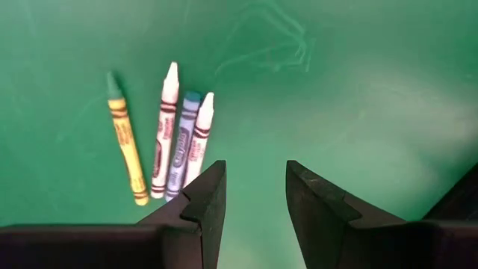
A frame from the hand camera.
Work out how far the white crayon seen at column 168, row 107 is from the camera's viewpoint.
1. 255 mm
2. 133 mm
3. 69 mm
2
